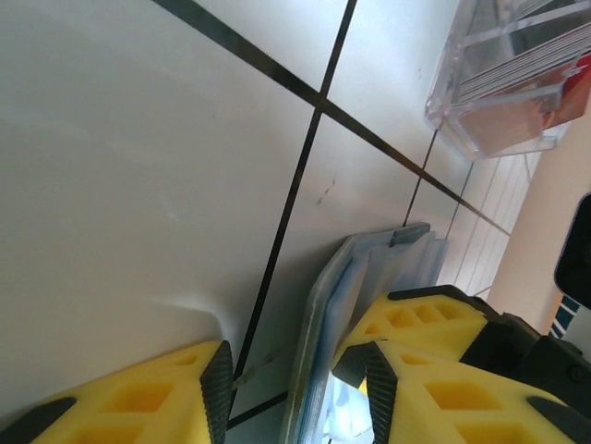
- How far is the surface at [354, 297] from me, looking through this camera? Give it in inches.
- 5.1 inches.
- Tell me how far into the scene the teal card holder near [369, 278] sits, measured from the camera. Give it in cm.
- 14.2 centimeters.
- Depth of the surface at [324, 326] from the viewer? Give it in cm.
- 11.4 centimeters.
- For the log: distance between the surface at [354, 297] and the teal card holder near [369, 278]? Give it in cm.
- 1.6 centimeters.
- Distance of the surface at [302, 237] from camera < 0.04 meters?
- Nope.
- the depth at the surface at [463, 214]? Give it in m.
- 0.278 meters.
